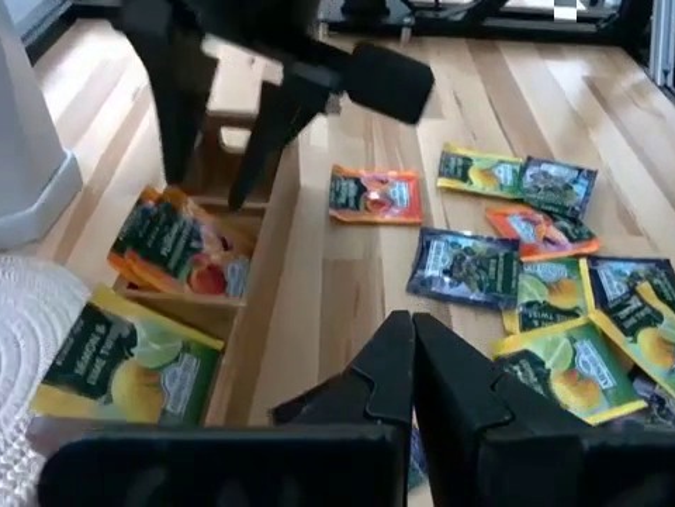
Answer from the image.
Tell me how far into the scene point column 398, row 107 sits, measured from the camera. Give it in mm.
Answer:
202 mm
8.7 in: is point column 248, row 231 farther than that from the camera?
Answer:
Yes
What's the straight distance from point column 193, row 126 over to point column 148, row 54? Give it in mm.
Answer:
42 mm
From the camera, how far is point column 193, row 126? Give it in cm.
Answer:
25.2 cm
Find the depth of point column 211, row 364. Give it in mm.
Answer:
264 mm
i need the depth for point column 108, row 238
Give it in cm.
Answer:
35.0 cm
